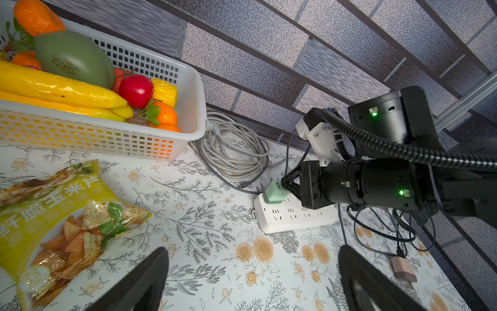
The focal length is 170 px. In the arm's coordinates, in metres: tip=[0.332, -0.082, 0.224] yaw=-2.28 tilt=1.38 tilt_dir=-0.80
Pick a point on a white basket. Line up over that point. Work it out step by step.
White basket: at (52, 133)
Spot straight below the gripper: below the picture
Offset right in the picture ≈ -0.239 m
Offset up in the picture ≈ 0.165 m
Picture right, in the arm's axes = (cos(yaw), sin(yaw)) = (cos(-2.28), sin(-2.28)) = (-0.651, -0.759)
Picture up, in the arm's axes = (-sin(yaw), cos(yaw)) = (0.759, -0.651)
Move = offset right * picture right + offset up * picture up = -0.239 * (-0.651, -0.759) + 0.165 * (0.759, -0.651) = (0.281, 0.074) m
Target = tip + move = (0.332, -0.082) + (0.281, 0.074) = (0.613, -0.008) m
Length of the move = sqrt(0.281^2 + 0.074^2) = 0.291 m
Lined up before the move (within 0.02 m)? 0.291 >= 0.02, so no
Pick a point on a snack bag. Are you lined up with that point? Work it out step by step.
Snack bag: at (63, 213)
Spot straight below the gripper: below the picture
Offset right in the picture ≈ -0.165 m
Offset up in the picture ≈ 0.074 m
Picture right, in the arm's axes = (cos(yaw), sin(yaw)) = (cos(-2.28), sin(-2.28)) = (-0.651, -0.759)
Picture up, in the arm's axes = (-sin(yaw), cos(yaw)) = (0.759, -0.651)
Move = offset right * picture right + offset up * picture up = -0.165 * (-0.651, -0.759) + 0.074 * (0.759, -0.651) = (0.164, 0.077) m
Target = tip + move = (0.332, -0.082) + (0.164, 0.077) = (0.496, -0.005) m
Length of the move = sqrt(0.164^2 + 0.077^2) = 0.181 m
Lined up (within 0.02 m)? 0.181 >= 0.02, so no
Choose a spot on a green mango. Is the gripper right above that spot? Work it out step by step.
Green mango: at (70, 56)
Spot straight below the gripper: below the picture
Offset right in the picture ≈ -0.271 m
Offset up in the picture ≈ 0.256 m
Picture right, in the arm's axes = (cos(yaw), sin(yaw)) = (cos(-2.28), sin(-2.28)) = (-0.651, -0.759)
Picture up, in the arm's axes = (-sin(yaw), cos(yaw)) = (0.759, -0.651)
Move = offset right * picture right + offset up * picture up = -0.271 * (-0.651, -0.759) + 0.256 * (0.759, -0.651) = (0.371, 0.039) m
Target = tip + move = (0.332, -0.082) + (0.371, 0.039) = (0.703, -0.043) m
Length of the move = sqrt(0.371^2 + 0.039^2) = 0.373 m
Lined up (within 0.02 m)? 0.373 >= 0.02, so no
